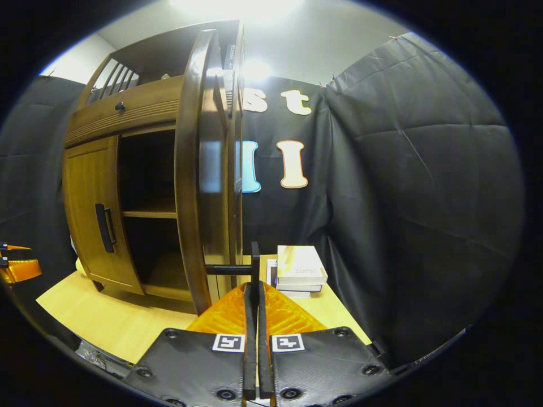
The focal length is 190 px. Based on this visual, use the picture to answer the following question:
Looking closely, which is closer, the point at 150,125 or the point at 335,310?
the point at 150,125

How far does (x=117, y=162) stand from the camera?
302 millimetres

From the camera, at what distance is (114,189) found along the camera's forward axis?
1.008 feet

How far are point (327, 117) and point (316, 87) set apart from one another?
413mm

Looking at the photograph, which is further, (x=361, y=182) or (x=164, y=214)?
(x=361, y=182)

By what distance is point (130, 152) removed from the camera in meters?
0.37

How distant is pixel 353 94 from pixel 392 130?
16.42 inches

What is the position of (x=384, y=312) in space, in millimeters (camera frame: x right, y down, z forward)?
(569, 583, 593)

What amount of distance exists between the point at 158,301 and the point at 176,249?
0.946 feet

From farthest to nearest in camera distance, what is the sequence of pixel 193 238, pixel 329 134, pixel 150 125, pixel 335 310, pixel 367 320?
pixel 329 134 → pixel 367 320 → pixel 335 310 → pixel 150 125 → pixel 193 238

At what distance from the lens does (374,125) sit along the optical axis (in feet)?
2.26

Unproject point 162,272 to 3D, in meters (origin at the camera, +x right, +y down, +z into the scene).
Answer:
(-0.383, 0.281, 0.513)

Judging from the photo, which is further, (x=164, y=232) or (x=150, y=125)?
(x=164, y=232)

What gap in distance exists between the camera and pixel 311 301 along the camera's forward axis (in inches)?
20.02

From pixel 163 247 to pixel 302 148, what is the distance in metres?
0.96

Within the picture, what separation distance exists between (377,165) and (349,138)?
0.30 meters

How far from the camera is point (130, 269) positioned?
1.142 ft

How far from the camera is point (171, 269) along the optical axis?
54.6 centimetres

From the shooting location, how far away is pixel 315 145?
3.495 ft

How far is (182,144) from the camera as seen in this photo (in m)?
0.11

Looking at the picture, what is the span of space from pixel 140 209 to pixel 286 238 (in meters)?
0.79

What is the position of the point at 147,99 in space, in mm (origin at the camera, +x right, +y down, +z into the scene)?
(-282, -286, 285)

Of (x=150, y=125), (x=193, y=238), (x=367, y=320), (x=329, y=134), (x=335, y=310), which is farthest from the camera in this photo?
(x=329, y=134)
